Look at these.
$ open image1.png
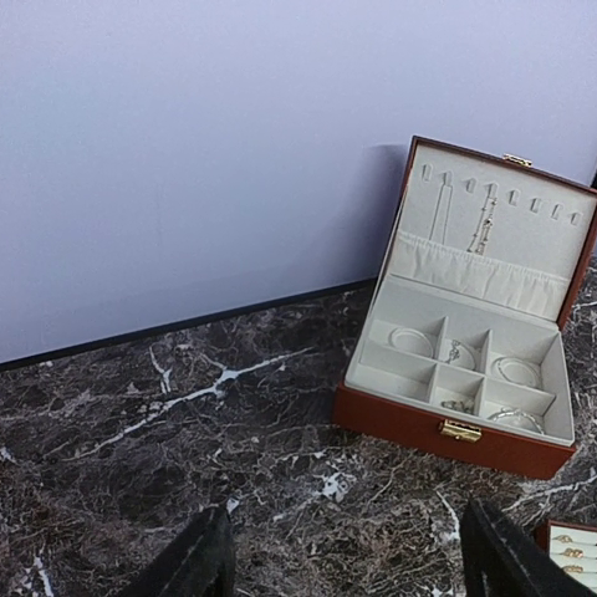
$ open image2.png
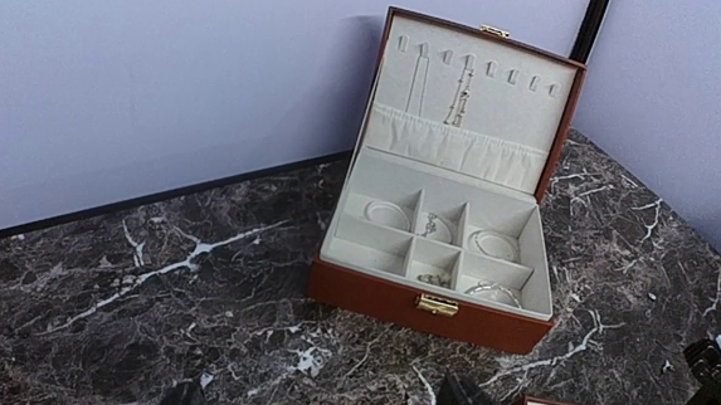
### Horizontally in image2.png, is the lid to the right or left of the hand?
right

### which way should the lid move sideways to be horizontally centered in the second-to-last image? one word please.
left

